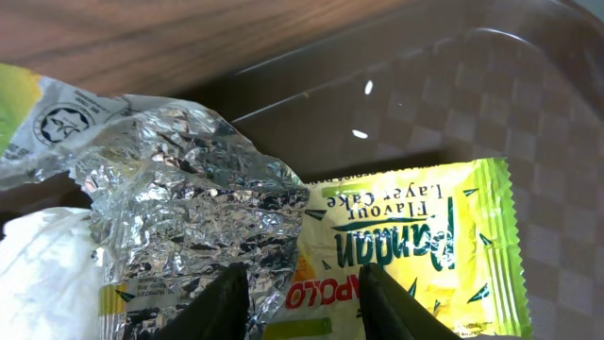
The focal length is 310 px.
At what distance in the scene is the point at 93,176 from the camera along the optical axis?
0.304 ft

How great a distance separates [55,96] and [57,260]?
0.154ft

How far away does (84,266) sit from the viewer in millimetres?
87

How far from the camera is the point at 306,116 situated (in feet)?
0.41

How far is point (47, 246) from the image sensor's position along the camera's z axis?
0.09 m

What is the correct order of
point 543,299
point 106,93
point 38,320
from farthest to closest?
point 106,93, point 543,299, point 38,320

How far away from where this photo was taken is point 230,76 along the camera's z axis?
130 mm

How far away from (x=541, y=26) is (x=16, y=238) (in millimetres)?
218

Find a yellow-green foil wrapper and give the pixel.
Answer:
(414, 235)

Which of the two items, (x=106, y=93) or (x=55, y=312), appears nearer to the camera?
(x=55, y=312)

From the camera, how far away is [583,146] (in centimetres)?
12.5

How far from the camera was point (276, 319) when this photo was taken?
0.10 metres

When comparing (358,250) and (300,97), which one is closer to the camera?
(358,250)

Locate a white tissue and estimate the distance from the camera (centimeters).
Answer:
[39, 274], 8.6 centimeters

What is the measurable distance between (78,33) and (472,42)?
17.8 cm

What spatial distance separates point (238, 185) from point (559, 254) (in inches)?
4.63

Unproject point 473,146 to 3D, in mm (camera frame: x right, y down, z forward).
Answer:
(68, -9, 122)

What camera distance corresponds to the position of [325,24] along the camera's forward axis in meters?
0.14

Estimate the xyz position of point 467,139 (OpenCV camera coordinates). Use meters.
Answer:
(0.066, -0.013, 0.123)
